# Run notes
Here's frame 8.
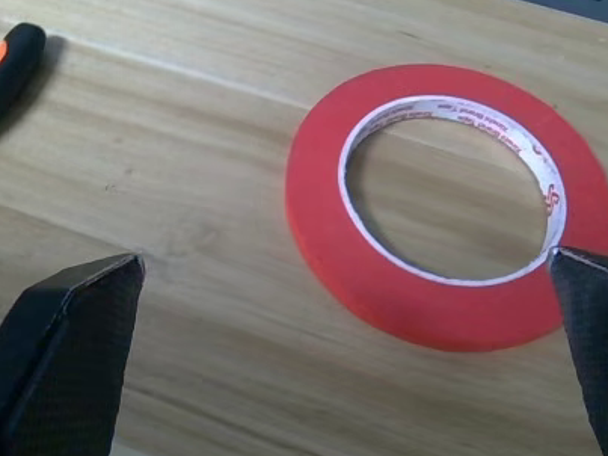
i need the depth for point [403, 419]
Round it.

Roughly 0.18 metres.

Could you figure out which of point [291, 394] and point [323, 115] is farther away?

Point [323, 115].

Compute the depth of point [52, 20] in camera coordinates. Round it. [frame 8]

Roughly 0.25 metres.

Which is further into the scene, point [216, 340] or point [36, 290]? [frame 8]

Point [216, 340].

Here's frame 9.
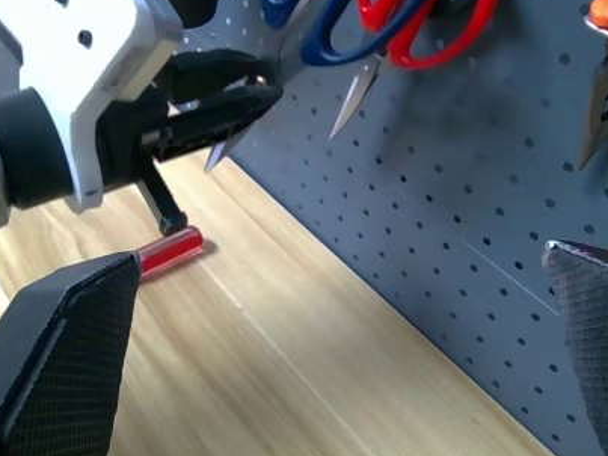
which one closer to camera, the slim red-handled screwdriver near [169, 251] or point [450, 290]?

Point [450, 290].

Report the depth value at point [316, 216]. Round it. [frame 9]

Roughly 0.51 metres.

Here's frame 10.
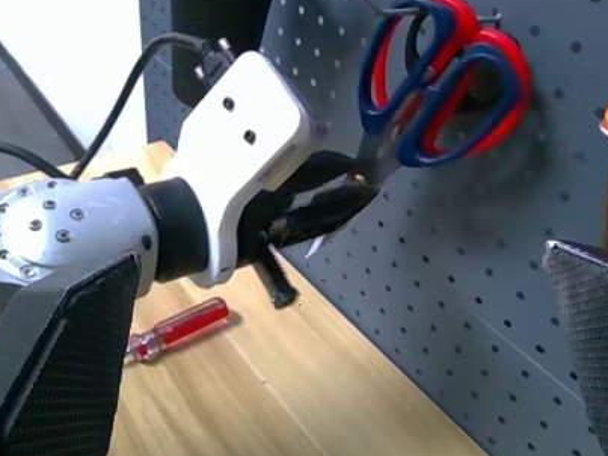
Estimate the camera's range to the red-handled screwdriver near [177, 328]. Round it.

Roughly 0.49 metres.

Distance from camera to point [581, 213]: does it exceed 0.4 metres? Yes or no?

No.

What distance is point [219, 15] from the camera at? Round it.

Roughly 0.38 metres.

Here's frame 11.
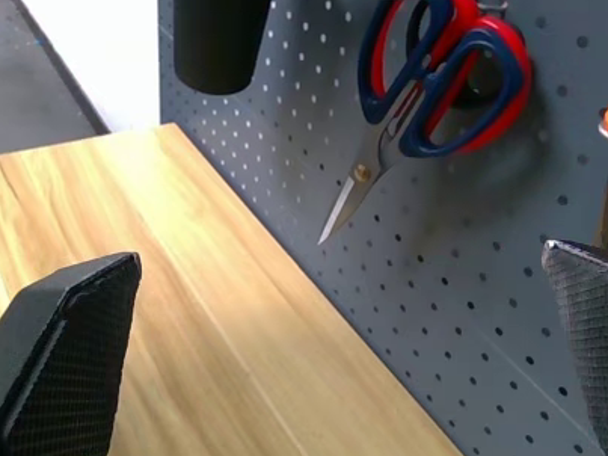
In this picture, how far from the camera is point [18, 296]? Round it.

Roughly 0.08 metres.

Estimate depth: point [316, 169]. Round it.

Roughly 0.48 metres.

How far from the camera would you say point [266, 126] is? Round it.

Roughly 0.54 metres.

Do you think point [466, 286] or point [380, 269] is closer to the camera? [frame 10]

Point [466, 286].

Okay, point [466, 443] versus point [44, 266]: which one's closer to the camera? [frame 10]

Point [44, 266].

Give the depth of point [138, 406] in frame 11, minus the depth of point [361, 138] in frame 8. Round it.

0.19 metres.

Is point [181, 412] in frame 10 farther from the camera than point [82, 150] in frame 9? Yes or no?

Yes.

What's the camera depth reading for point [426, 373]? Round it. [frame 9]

Roughly 0.43 metres.

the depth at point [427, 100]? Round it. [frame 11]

Roughly 0.30 metres.

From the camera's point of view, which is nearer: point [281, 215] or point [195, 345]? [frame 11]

Point [195, 345].

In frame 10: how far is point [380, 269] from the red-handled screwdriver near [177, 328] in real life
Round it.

Roughly 0.17 metres.

